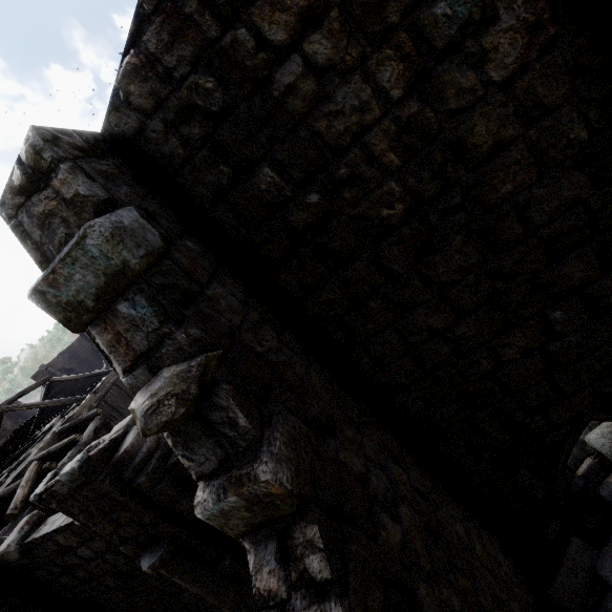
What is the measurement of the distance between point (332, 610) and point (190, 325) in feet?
6.90

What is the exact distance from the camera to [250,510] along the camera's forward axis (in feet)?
8.19

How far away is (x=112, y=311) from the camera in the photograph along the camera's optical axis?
2.62 metres

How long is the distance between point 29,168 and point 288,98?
2.19 meters

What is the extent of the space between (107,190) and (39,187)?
0.46m

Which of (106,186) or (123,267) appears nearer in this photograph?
(123,267)

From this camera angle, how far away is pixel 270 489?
2370mm

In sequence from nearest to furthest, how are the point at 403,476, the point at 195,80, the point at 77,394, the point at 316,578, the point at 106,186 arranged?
the point at 316,578 → the point at 106,186 → the point at 195,80 → the point at 403,476 → the point at 77,394

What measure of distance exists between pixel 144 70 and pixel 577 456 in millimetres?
8543

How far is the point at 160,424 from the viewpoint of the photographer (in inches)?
92.5

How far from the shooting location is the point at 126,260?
243cm

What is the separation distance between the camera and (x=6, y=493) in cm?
1438

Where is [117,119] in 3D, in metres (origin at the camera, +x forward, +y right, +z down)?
(3.20, -1.81, -1.80)

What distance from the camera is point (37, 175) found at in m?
2.58

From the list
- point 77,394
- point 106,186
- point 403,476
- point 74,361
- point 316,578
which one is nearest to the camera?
point 316,578

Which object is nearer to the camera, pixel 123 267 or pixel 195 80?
pixel 123 267

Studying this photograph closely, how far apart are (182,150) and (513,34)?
10.2ft

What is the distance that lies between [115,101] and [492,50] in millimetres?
3410

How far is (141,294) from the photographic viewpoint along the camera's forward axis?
2.53 metres

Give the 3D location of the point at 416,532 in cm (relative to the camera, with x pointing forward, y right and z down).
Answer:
(348, 113, 231)

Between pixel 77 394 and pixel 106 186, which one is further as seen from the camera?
pixel 77 394

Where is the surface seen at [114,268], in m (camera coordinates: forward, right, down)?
(2.42, -1.37, -0.27)

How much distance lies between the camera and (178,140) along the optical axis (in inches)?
128
